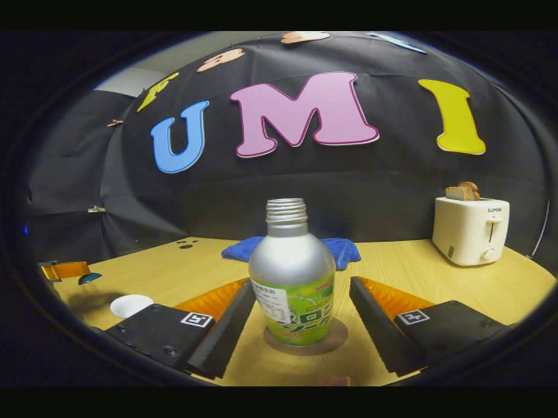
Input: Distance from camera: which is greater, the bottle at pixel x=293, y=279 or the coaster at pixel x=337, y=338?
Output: The coaster
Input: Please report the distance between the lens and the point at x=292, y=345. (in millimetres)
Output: Approximately 156 millimetres
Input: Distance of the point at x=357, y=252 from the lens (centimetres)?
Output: Approximately 42.1 centimetres
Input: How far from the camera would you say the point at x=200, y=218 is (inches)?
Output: Approximately 24.3 inches
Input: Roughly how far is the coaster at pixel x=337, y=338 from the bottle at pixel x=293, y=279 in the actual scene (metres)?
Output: Approximately 0.149 metres
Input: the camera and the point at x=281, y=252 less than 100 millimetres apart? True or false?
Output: False
